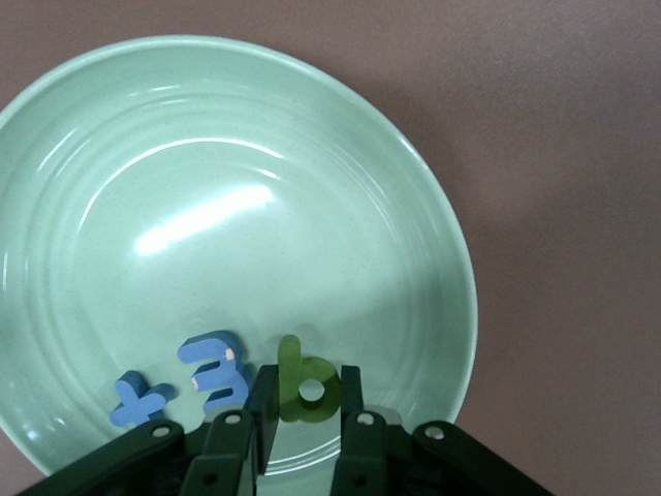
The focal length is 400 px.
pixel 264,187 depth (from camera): 157 mm
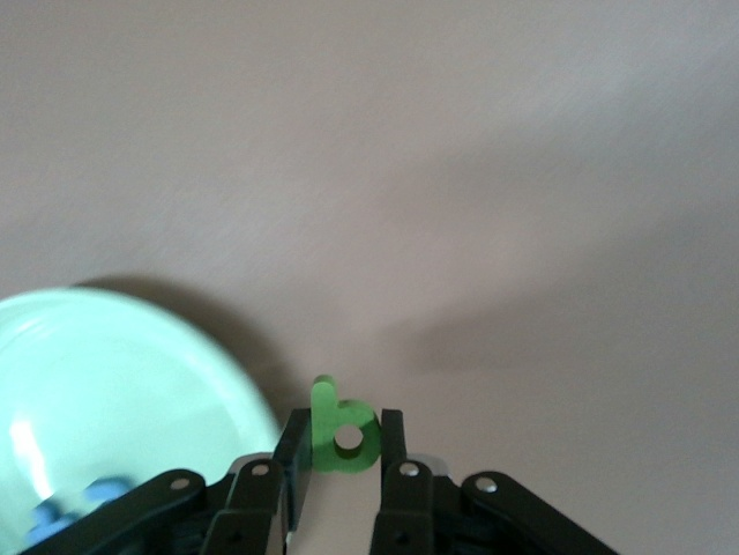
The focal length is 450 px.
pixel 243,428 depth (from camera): 233 mm
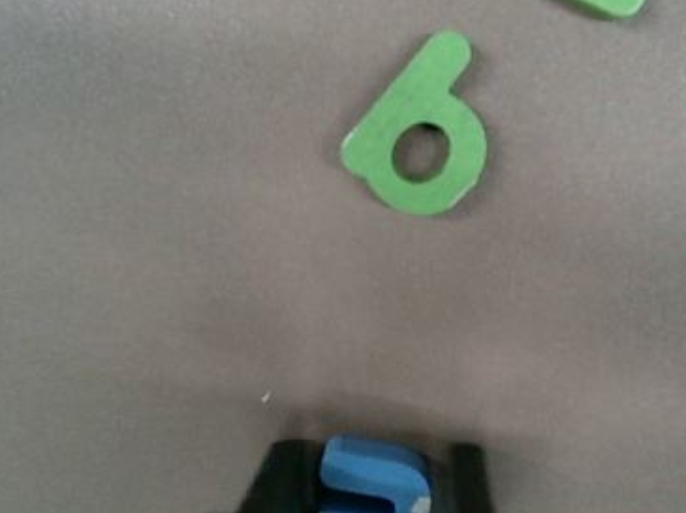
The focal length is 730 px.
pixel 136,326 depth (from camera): 158 mm
